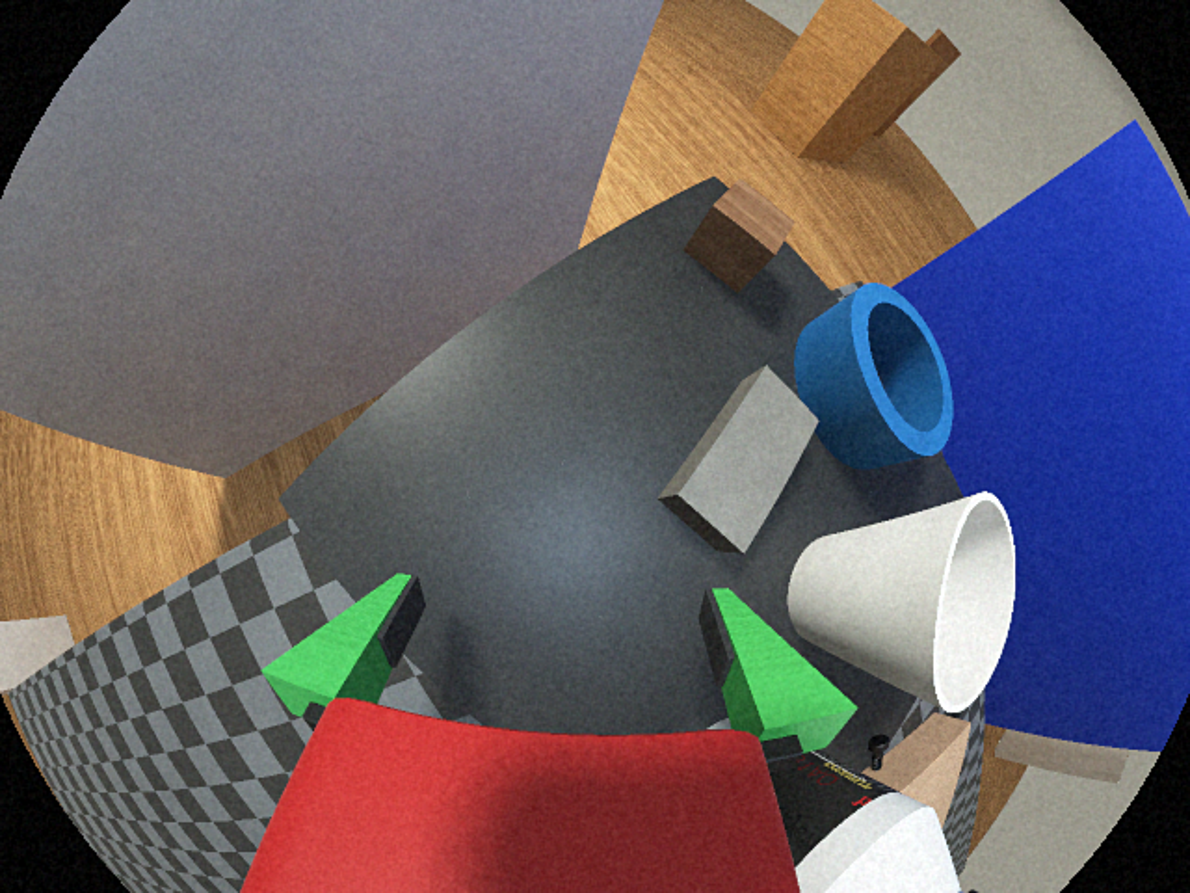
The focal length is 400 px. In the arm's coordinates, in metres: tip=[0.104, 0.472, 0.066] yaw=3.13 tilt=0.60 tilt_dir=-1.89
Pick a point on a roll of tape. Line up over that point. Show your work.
Roll of tape: at (856, 387)
Going straight down, the gripper lands at: (547, 586)
Gap right in the picture ≈ 0.136 m
Gap up in the picture ≈ 0.089 m
Picture right, in the arm's axes = (cos(yaw), sin(yaw)) = (cos(3.13), sin(3.13)) = (-1.000, 0.012)
Picture up, in the arm's axes = (-sin(yaw), cos(yaw)) = (-0.012, -1.000)
Move = gap right × picture right + gap up × picture up = 0.136 × (-1.000, 0.012) + 0.089 × (-0.012, -1.000) = (-0.137, -0.087) m
Target = tip + move = (0.104, 0.472) + (-0.137, -0.087) = (-0.033, 0.385) m
Length of the move = √((-0.137)² + (-0.087)²) = 0.162 m
Already lined up (within 0.02 m)? 0.162 ≥ 0.02, so no
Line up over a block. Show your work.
Block: at (740, 464)
Going straight down, the gripper lands at: (547, 586)
Gap right in the picture ≈ 0.075 m
Gap up in the picture ≈ 0.052 m
Picture right, in the arm's axes = (cos(yaw), sin(yaw)) = (cos(3.13), sin(3.13)) = (-1.000, 0.012)
Picture up, in the arm's axes = (-sin(yaw), cos(yaw)) = (-0.012, -1.000)
Move = gap right × picture right + gap up × picture up = 0.075 × (-1.000, 0.012) + 0.052 × (-0.012, -1.000) = (-0.076, -0.051) m
Target = tip + move = (0.104, 0.472) + (-0.076, -0.051) = (0.028, 0.421) m
Length of the move = √((-0.076)² + (-0.051)²) = 0.092 m
Already lined up (within 0.02 m)? 0.092 ≥ 0.02, so no
